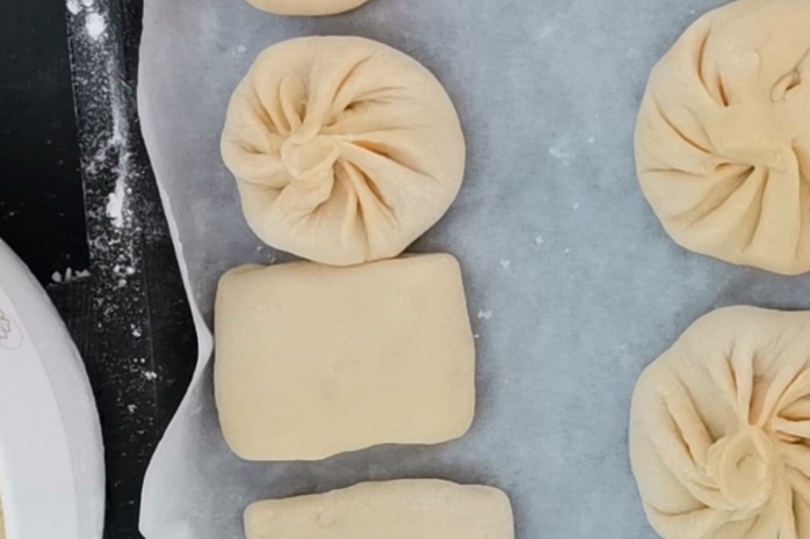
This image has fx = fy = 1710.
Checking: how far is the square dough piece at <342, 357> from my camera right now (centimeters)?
50.0 centimeters
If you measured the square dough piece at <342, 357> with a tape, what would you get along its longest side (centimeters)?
7.6 centimeters
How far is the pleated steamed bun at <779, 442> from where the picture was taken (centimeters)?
48.3 centimeters
